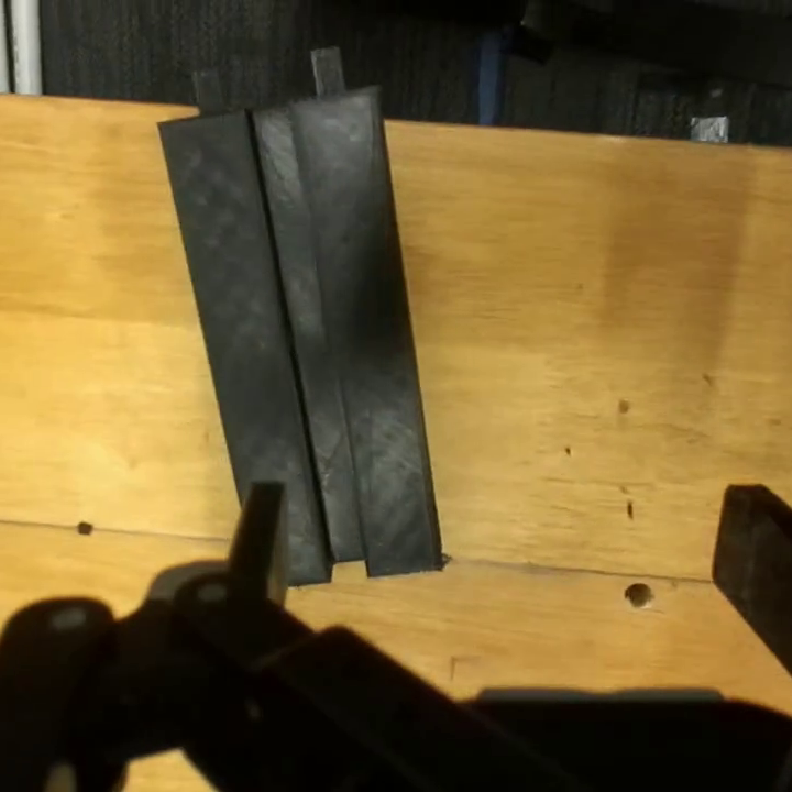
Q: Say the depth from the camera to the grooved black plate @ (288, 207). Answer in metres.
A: Roughly 0.241 metres.
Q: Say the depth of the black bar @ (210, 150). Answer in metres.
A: Roughly 0.236 metres.
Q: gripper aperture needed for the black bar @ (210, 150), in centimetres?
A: Probably around 2.6 centimetres.
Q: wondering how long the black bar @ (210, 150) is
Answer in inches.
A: It's about 6.0 inches long.
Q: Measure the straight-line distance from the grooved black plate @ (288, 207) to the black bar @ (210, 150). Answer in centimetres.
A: Estimated: 2.8 centimetres.
